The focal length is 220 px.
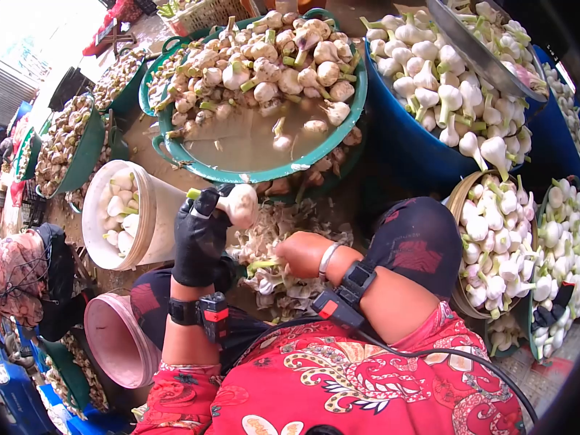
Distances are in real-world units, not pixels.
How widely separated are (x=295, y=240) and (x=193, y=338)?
20.7 cm

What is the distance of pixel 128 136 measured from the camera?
3.063 ft

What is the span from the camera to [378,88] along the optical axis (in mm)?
459

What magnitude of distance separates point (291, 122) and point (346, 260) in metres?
0.31

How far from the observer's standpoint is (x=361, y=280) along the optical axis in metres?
0.27

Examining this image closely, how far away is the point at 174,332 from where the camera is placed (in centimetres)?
25.0

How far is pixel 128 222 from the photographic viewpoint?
1.672ft

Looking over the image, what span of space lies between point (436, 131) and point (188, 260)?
0.54 metres

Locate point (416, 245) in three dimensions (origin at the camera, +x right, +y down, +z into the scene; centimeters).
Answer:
(17.7, 4.0, 27.4)

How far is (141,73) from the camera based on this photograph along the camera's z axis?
2.815ft

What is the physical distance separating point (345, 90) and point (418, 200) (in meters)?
0.26

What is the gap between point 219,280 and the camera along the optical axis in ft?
1.79

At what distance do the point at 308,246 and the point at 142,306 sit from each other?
0.32 meters

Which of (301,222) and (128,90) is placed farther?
(128,90)

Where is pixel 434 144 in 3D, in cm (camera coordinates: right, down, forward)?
(32.8, -15.9, 40.4)

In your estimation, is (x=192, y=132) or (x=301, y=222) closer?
(x=192, y=132)

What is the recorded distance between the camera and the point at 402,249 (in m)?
0.29

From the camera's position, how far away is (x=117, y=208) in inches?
20.18

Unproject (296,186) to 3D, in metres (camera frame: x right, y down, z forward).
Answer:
(0.017, -0.081, 0.587)

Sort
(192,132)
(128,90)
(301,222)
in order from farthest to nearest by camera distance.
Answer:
1. (128,90)
2. (301,222)
3. (192,132)

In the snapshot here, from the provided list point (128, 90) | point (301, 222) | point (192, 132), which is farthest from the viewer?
point (128, 90)

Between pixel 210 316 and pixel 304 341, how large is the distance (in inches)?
5.10
